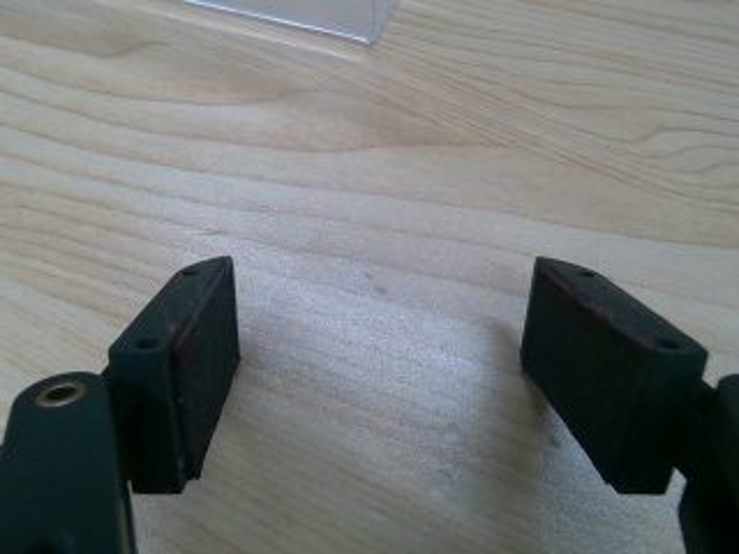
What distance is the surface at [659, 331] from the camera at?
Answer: Maybe 70 mm.
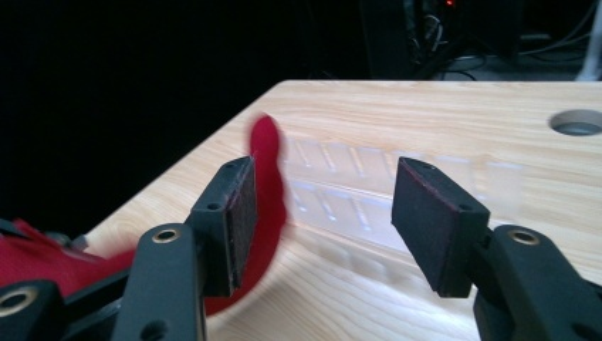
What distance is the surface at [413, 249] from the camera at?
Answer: Maybe 92 mm.
